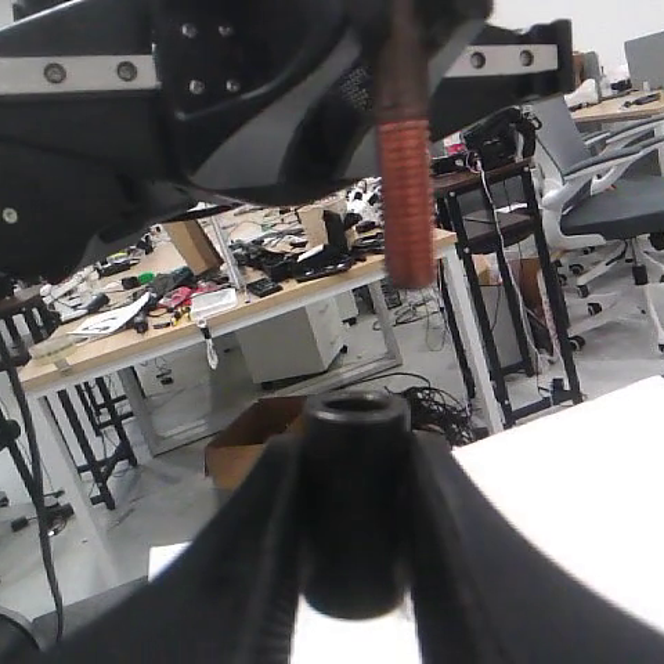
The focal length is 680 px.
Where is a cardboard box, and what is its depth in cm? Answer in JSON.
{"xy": [230, 457], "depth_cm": 219.4}
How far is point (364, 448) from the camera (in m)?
0.108
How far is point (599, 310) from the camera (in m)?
2.904
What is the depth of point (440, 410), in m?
2.169
